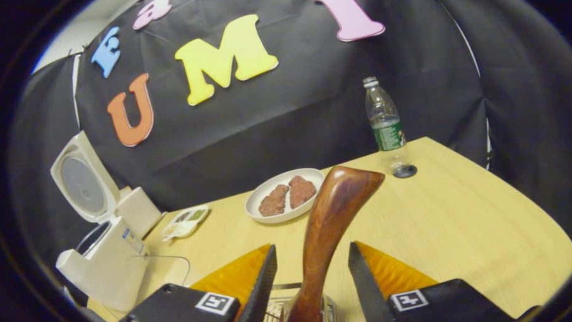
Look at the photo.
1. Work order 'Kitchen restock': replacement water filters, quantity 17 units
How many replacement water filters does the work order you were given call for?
17 units
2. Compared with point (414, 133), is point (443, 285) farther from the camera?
no
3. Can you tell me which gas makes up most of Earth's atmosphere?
Nitrogen
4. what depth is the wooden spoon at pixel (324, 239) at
roughly 9.5 cm
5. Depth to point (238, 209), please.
roughly 50.0 cm
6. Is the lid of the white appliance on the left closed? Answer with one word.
No
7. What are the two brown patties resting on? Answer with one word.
Plate
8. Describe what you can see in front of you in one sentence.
A gripper with orange-and-black fingers is near a brown wooden handle over a light wood table that holds a dish of brown patties, a clear bottle and an open white appliance, with colorful letters on a black curtain behind.
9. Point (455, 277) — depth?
roughly 11.4 cm
